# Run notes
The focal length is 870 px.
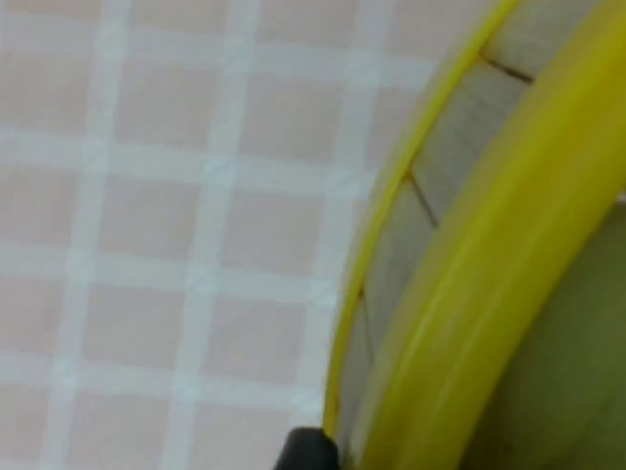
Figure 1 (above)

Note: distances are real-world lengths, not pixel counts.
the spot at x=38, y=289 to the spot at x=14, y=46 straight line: 8.8 centimeters
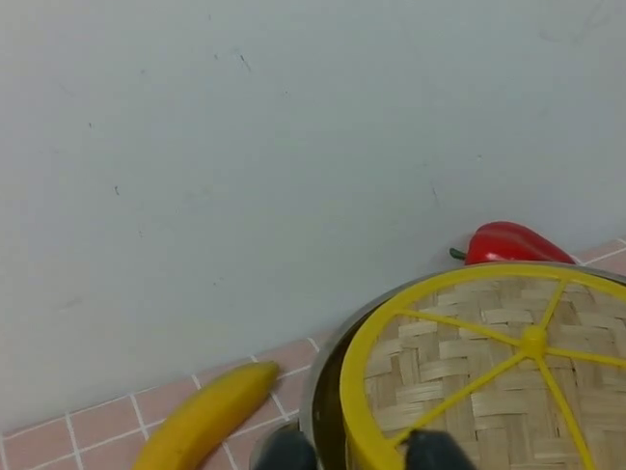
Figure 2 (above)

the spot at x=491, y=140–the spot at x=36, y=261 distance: 33.5 centimeters
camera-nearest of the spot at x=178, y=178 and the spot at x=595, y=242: The spot at x=178, y=178
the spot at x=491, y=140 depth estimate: 65.3 centimeters
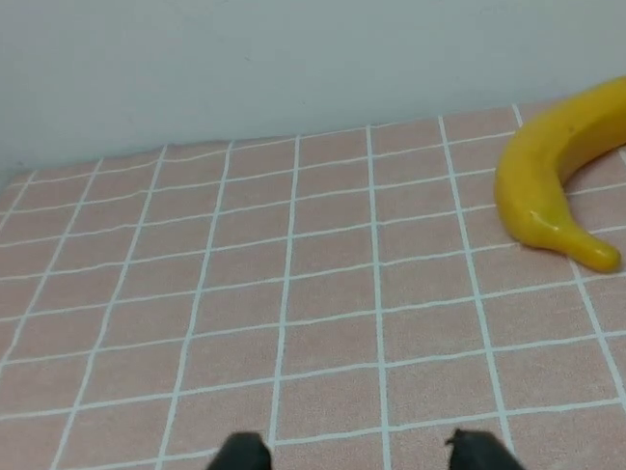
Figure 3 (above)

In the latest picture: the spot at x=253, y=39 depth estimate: 55.3 centimeters
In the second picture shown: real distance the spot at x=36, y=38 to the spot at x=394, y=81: 23.2 centimeters
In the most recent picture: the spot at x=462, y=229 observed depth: 44.8 centimeters
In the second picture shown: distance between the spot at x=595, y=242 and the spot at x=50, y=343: 45.4 centimeters
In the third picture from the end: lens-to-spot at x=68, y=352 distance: 32.3 centimeters
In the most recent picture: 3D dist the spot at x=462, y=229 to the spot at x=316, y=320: 9.7 centimeters
